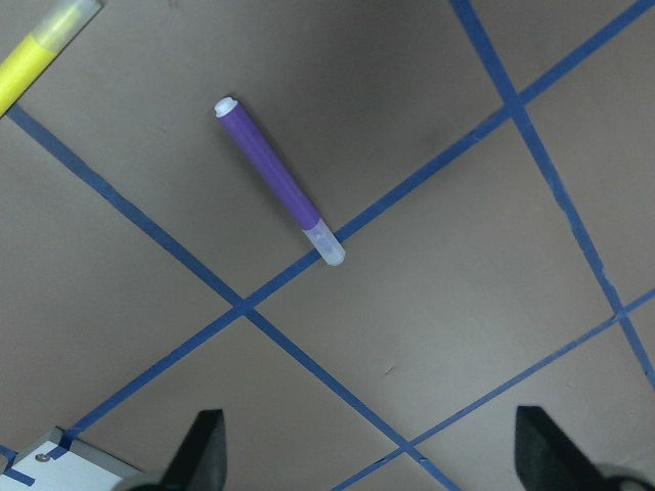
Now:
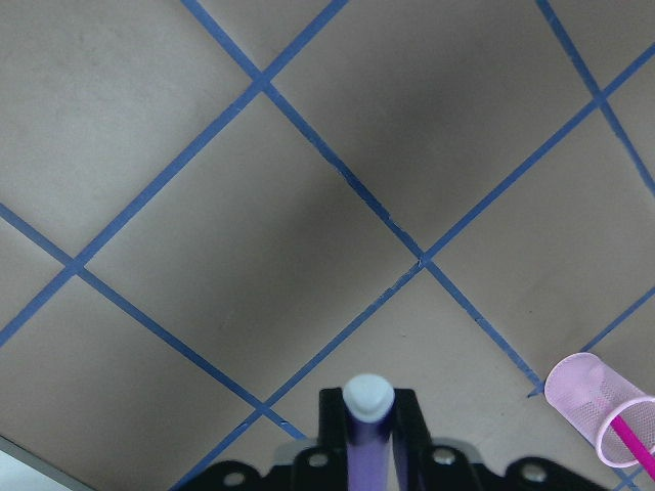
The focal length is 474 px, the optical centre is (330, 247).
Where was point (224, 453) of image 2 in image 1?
[356, 484]
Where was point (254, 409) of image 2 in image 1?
[397, 447]
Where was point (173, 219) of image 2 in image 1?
[366, 262]
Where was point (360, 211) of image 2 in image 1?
[574, 262]
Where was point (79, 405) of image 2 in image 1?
hidden
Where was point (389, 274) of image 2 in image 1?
[579, 327]
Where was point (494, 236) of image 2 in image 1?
out of view
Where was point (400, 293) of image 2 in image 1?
[583, 345]
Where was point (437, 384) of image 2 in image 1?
[584, 428]
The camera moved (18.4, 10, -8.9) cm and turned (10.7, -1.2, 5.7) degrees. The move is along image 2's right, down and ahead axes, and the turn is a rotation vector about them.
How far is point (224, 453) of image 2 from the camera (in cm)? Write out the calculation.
Same point in image 1: (356, 484)
Lens distortion: small
Corrected for the turn = (356, 484) rotated by (-10.7, 1.2, -5.7) degrees = (401, 603)
Disparity in x = 401 - 224 = 177 px
Pixels from centre = 401 - 330 = 71 px
Depth = (focal length * move right - pixels from centre * move ahead) / disparity = (474 * 18.4 - 71 * (-8.9)) / 177 = (8721.6 - (-631.9)) / 177 = 9353.5 / 177 = 52.8 cm
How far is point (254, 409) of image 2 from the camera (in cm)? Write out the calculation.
Same point in image 1: (397, 447)
Lens distortion: small
Corrected for the turn = (397, 447) rotated by (-10.7, 1.2, -5.7) degrees = (441, 553)
Disparity in x = 441 - 254 = 187 px
Pixels from centre = 441 - 330 = 111 px
Depth = (focal length * move right - pixels from centre * move ahead) / disparity = (474 * 18.4 - 111 * (-8.9)) / 187 = (8721.6 - (-987.9)) / 187 = 9709.5 / 187 = 51.9 cm
